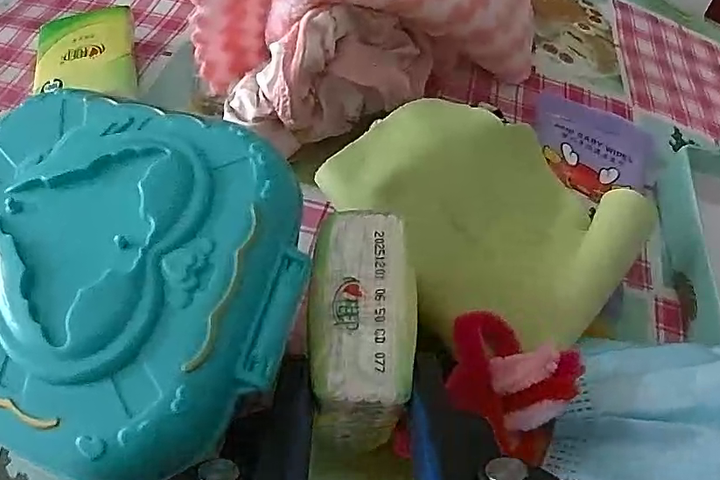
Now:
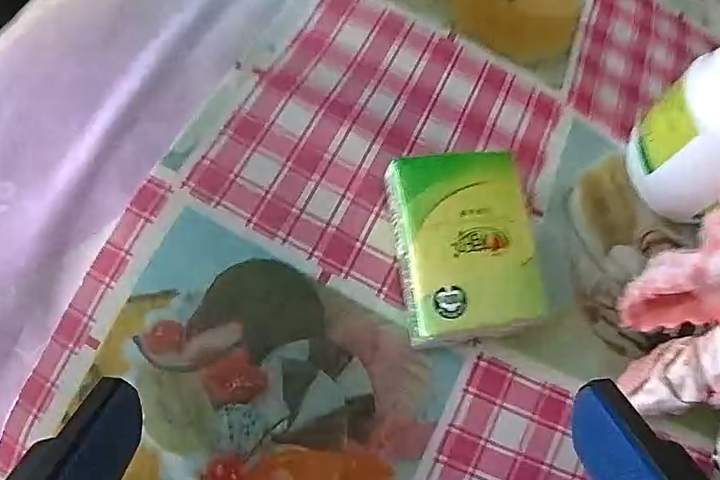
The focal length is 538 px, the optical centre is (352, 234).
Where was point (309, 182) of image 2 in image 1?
[3, 65]
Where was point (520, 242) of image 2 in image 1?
[112, 49]
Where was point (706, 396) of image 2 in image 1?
[267, 108]
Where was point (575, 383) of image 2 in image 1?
hidden
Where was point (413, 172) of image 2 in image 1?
[49, 28]
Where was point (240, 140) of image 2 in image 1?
out of view
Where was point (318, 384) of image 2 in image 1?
out of view
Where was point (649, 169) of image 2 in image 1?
hidden
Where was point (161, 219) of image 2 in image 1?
out of view
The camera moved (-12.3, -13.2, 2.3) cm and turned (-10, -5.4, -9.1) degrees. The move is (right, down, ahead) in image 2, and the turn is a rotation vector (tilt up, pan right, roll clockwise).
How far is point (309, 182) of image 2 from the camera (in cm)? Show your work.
In image 1: (3, 65)
Lens distortion: too large to triangulate
Depth by eye ≈ 19.3 cm
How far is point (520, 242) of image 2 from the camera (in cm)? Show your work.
In image 1: (112, 49)
Lens distortion: too large to triangulate
Depth by eye ≈ 17.3 cm
